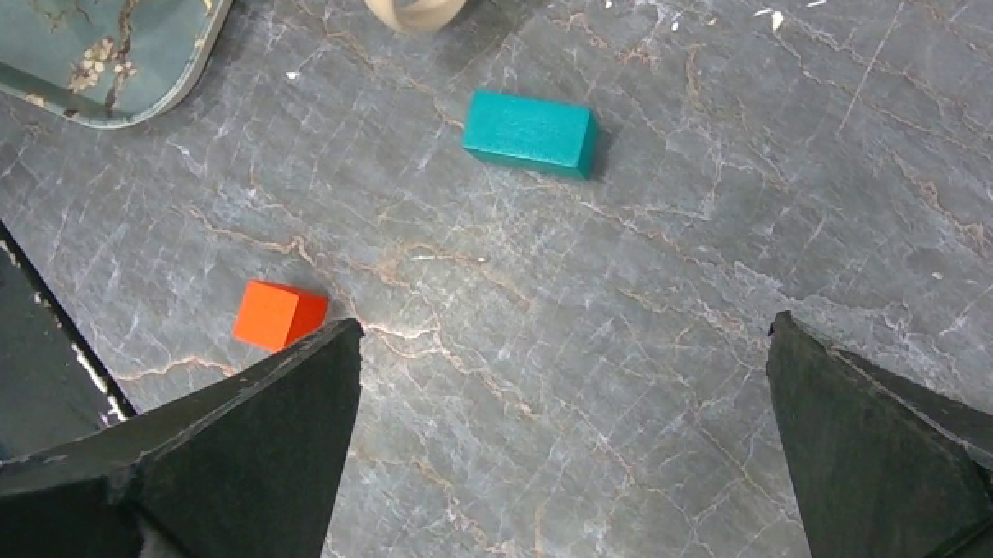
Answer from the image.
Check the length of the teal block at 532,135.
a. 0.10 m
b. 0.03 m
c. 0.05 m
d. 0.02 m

c

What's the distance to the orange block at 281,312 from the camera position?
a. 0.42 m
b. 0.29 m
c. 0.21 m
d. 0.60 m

b

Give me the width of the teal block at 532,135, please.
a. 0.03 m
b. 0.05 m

a

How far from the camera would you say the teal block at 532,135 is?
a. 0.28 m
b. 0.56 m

a

